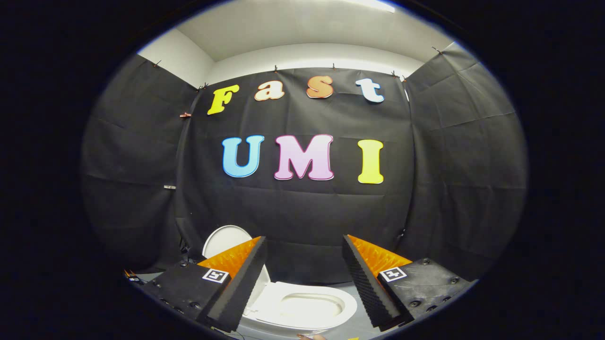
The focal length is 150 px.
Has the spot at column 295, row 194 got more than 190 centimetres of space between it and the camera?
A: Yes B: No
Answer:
B: No
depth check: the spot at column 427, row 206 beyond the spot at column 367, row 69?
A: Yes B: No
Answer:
B: No
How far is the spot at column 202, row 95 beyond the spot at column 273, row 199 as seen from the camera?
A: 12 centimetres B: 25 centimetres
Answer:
B: 25 centimetres
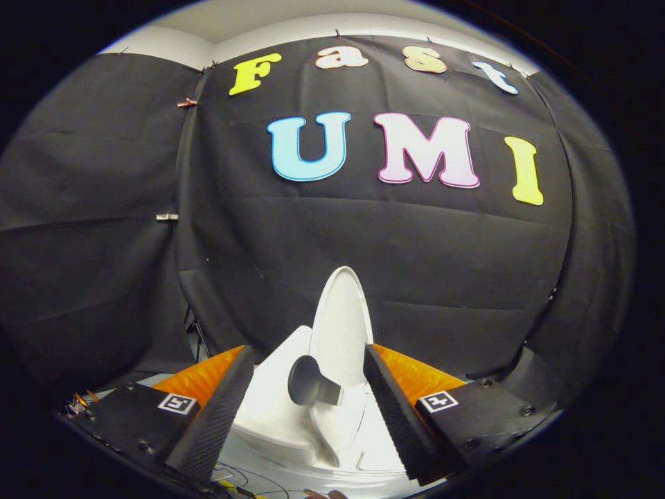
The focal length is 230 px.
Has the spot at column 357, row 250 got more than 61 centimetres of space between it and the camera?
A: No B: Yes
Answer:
B: Yes
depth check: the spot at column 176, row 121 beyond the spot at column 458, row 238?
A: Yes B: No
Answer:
A: Yes
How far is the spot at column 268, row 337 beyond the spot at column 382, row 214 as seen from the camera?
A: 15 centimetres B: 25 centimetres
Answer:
B: 25 centimetres
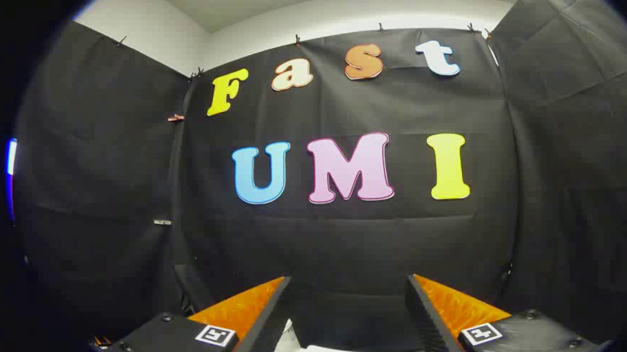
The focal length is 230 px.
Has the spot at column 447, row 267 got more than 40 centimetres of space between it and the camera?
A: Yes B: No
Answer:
A: Yes
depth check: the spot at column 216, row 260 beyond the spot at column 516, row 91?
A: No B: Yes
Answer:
B: Yes
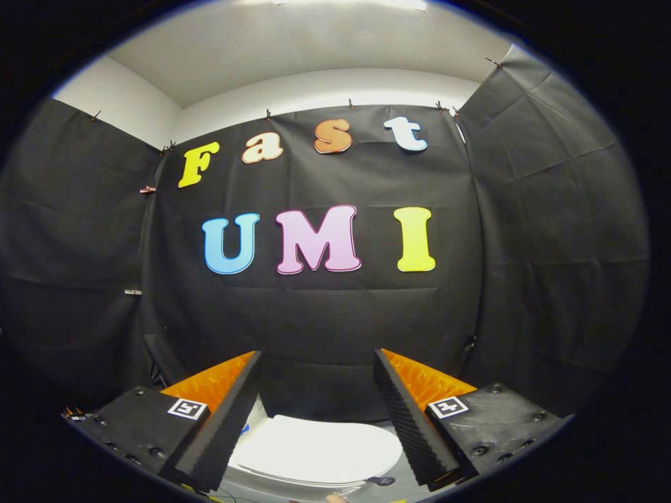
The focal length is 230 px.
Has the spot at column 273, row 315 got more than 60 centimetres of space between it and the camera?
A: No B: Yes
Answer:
B: Yes
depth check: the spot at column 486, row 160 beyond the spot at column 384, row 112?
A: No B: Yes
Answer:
A: No
